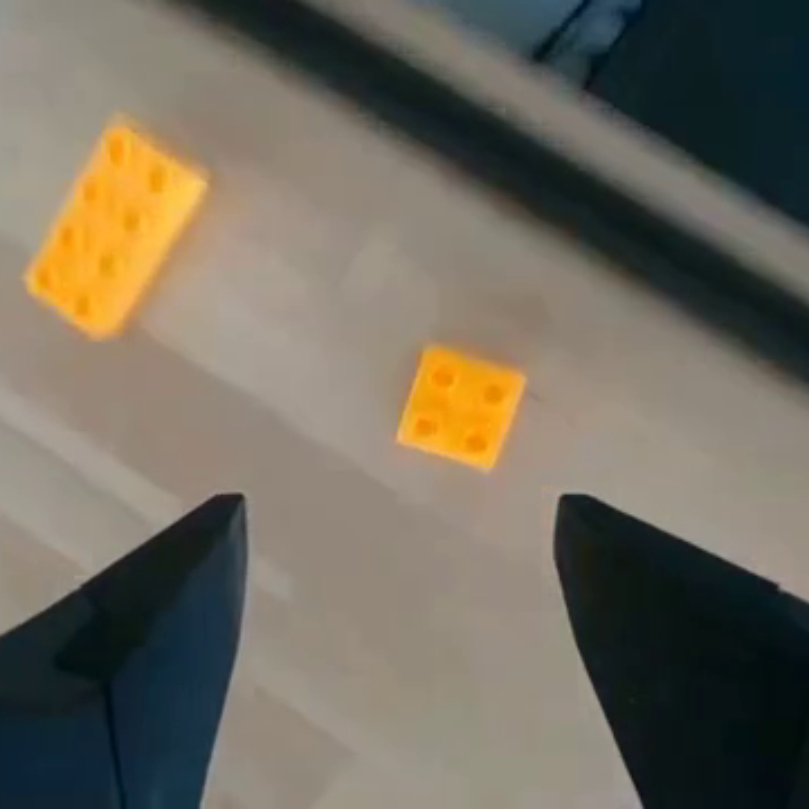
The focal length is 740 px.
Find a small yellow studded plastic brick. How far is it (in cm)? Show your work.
Location: (138, 189)
Edge pixels: (63, 314), (163, 149)
Size in the image = sqrt((163 - 63)**2 + (314 - 149)**2) = 193 px
Actual size ~ 6.5 cm
Depth = focal length * actual size / size in the image = 740 * 6.5 / 193 = 24.9 cm
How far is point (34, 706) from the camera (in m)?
0.05
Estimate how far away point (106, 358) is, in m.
0.27
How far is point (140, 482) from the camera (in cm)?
27.6
